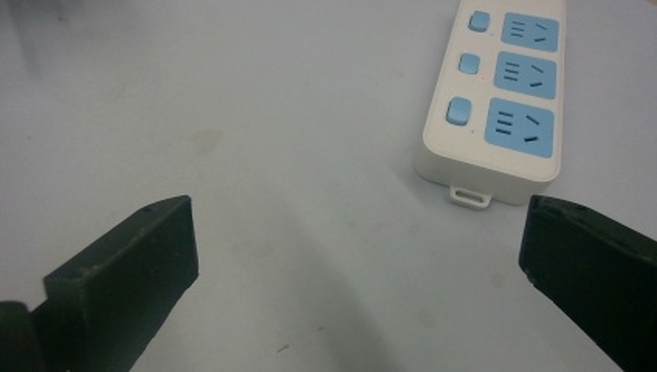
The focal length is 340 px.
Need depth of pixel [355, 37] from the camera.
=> 267 mm.
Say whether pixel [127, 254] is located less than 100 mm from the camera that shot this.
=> Yes.
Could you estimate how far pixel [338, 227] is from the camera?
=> 187 mm.
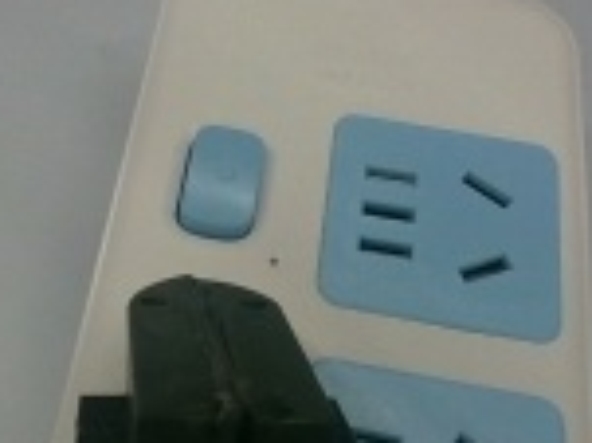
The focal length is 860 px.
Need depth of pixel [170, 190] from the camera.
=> 127 mm.
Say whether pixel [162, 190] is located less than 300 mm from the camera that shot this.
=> Yes.
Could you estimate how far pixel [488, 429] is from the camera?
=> 114 mm.
